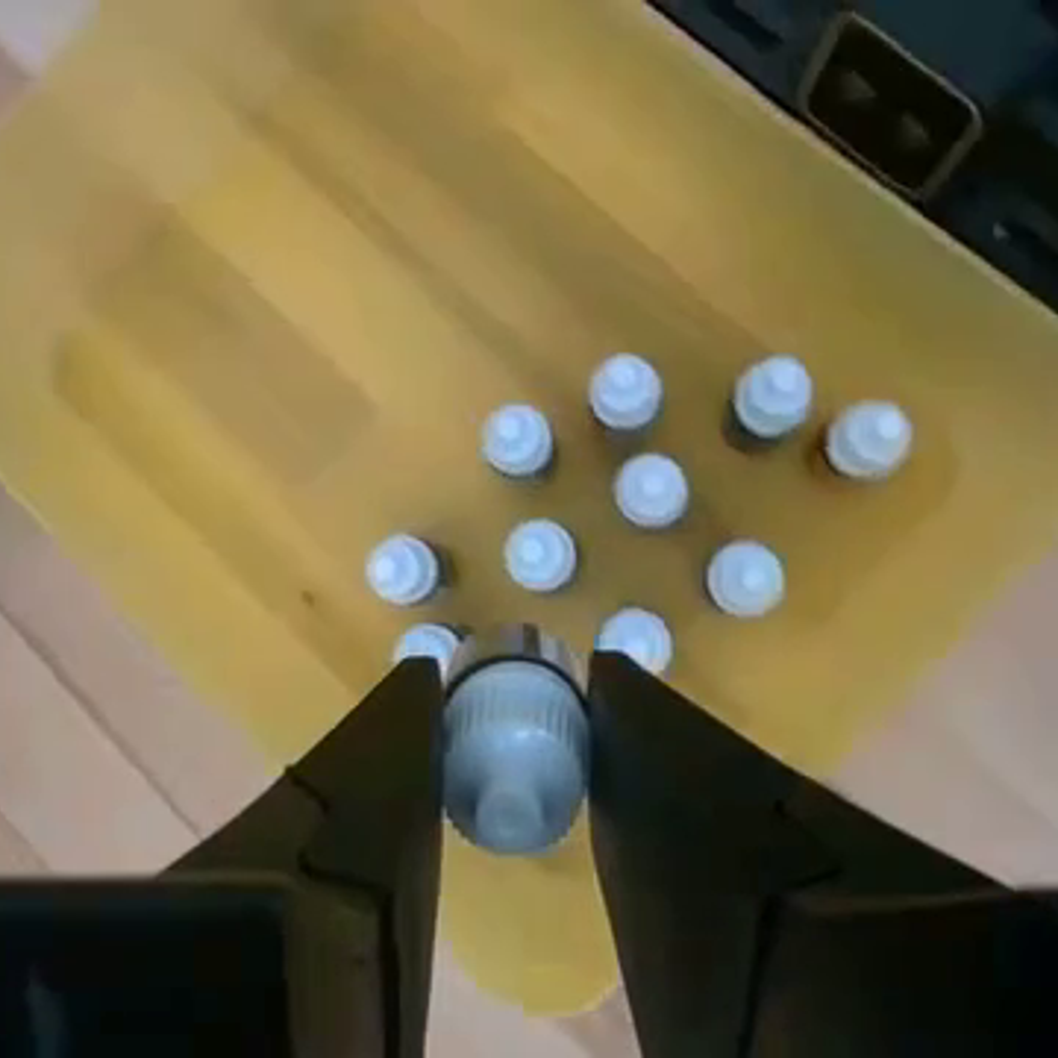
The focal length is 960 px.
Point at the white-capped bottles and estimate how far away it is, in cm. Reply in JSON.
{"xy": [639, 506], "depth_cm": 23.2}
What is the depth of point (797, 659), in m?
0.259
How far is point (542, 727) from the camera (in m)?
0.098
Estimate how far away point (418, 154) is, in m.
0.290
